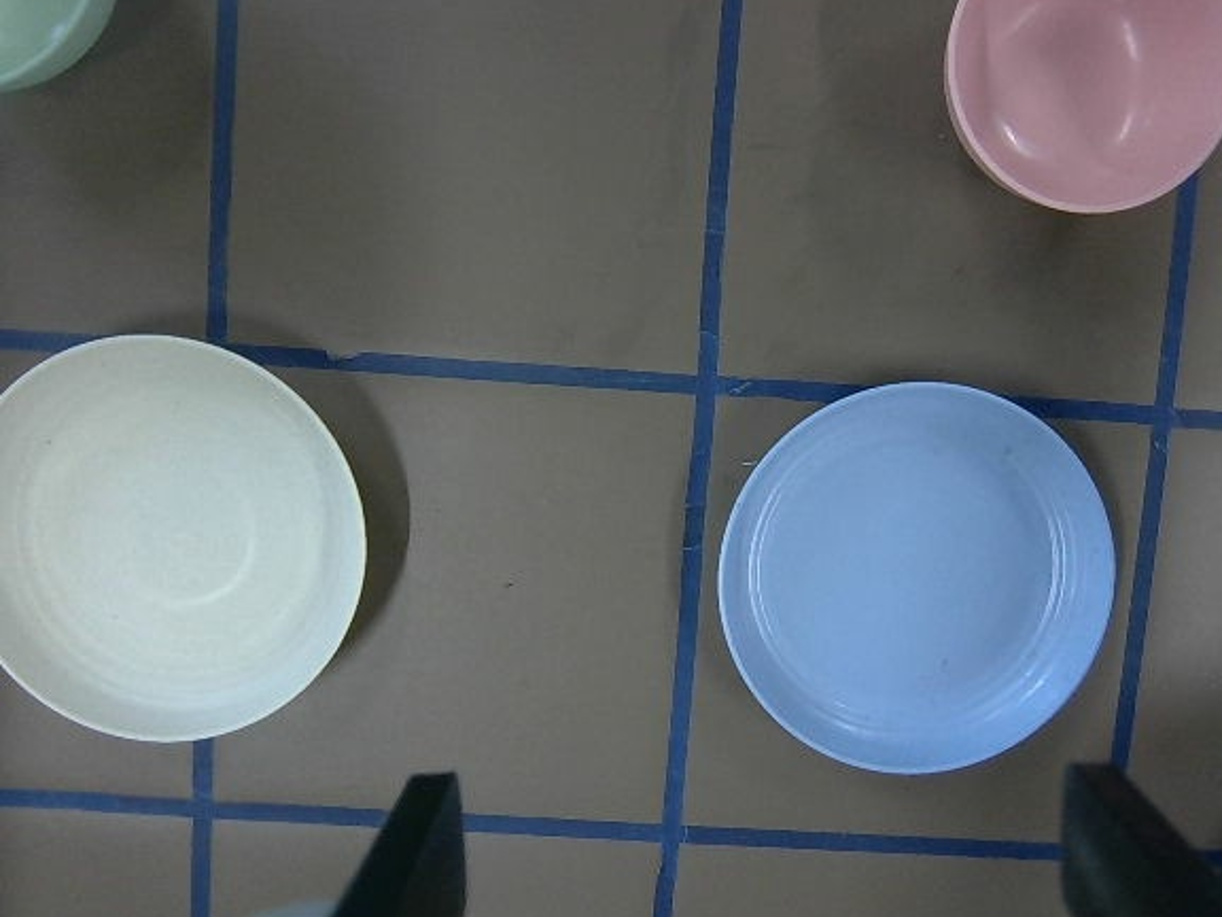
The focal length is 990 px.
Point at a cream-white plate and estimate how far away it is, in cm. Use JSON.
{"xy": [172, 540], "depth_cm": 49.5}
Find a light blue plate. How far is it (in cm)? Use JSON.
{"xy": [917, 576], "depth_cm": 51.5}
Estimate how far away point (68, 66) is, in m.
0.447
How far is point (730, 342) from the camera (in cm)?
50.3
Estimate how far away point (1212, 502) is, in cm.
51.9
